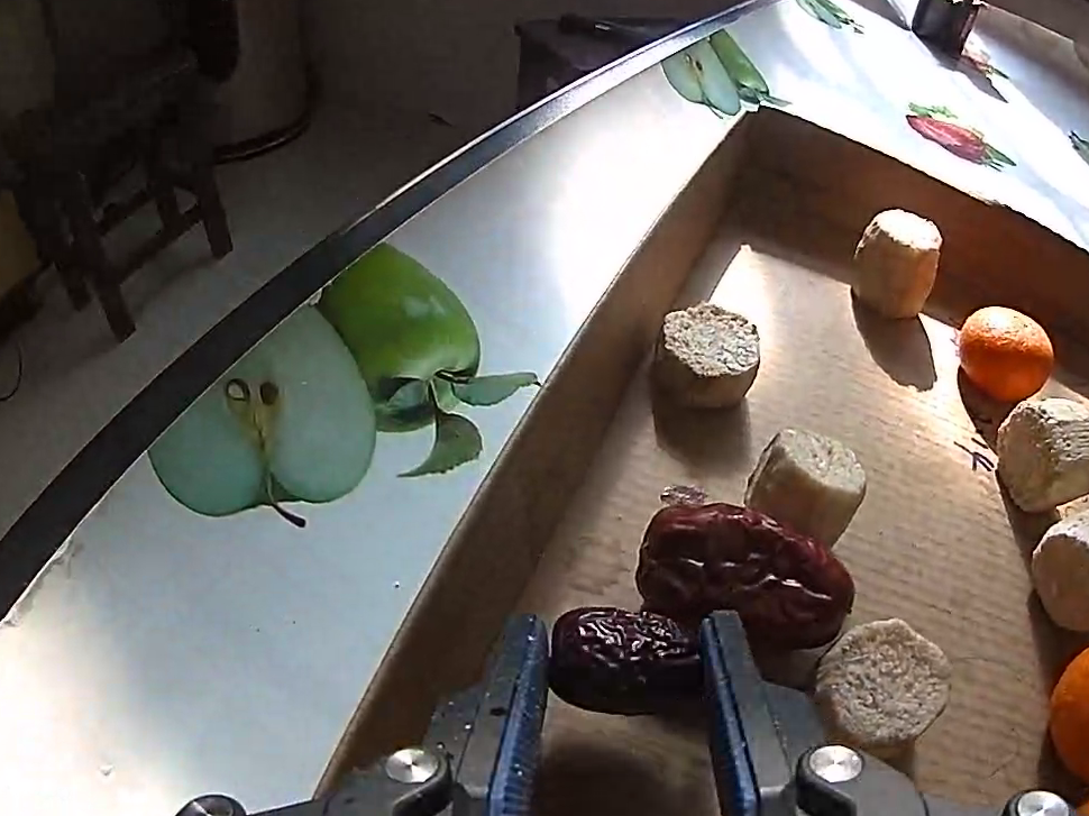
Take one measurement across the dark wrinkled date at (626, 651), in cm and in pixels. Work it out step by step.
Physical size ≈ 1.8 cm
Edges: (623, 715), (629, 611)
Size in pixels = √((629 - 623)² + (715 - 611)²) = 104 px
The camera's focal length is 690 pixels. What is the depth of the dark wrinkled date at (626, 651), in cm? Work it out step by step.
Depth = focal length × physical size / size in pixels = 690 × 1.8 / 104 = 11.9 cm
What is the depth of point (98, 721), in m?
0.099
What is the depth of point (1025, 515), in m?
0.176
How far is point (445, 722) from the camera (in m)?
0.089
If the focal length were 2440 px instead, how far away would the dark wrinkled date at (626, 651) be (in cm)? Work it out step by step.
Depth = focal length × physical size / size in pixels = 2440 × 1.8 / 104 = 42.2 cm
